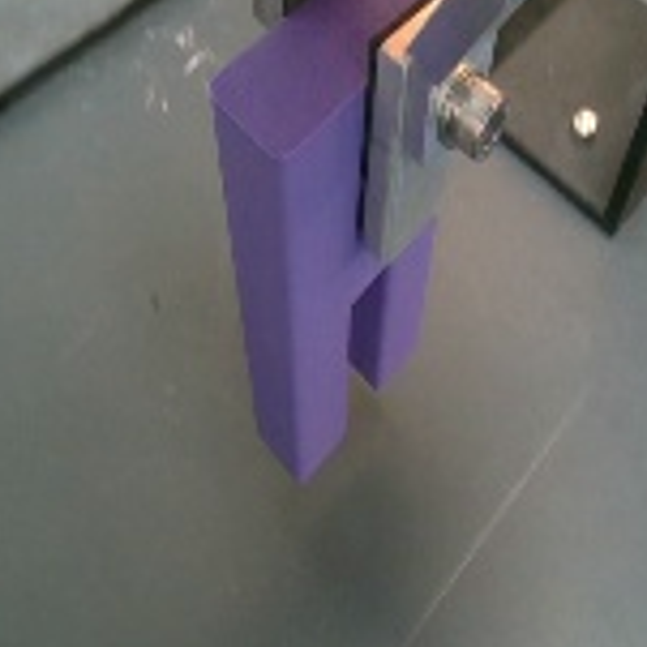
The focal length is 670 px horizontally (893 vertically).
### nearer the camera? point (396, 366) or point (533, 344)
point (396, 366)

### Estimate the camera's range to point (177, 147). In millimeters, please.
296

### What's the length of the vector from point (533, 344) to point (203, 353)? In millimeters, please.
124

